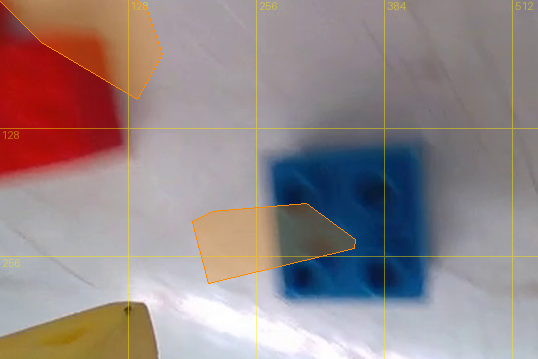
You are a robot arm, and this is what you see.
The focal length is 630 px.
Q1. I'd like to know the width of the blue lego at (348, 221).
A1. 32 millimetres

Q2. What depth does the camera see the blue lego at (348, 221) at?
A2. 129 millimetres

